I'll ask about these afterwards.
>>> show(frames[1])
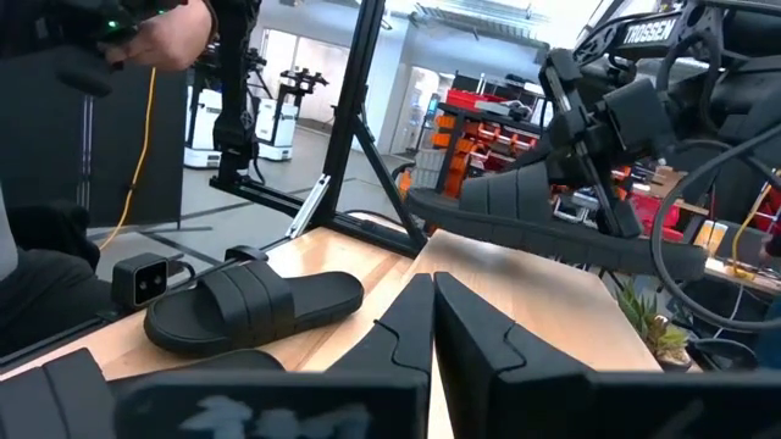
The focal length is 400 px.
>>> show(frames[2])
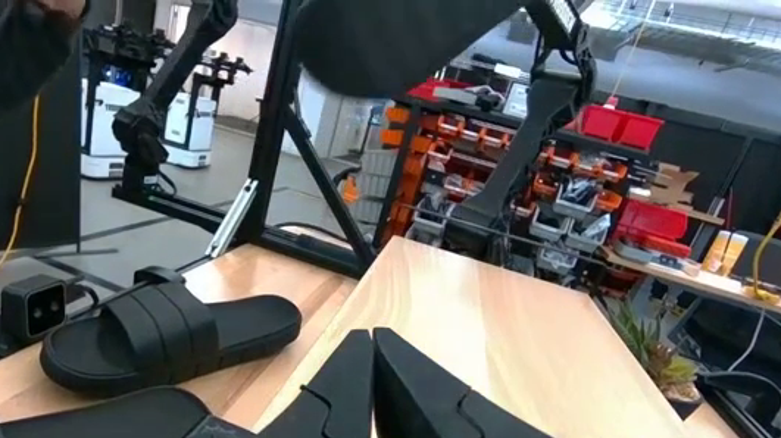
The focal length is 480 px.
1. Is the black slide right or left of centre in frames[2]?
left
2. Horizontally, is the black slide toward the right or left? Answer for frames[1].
left
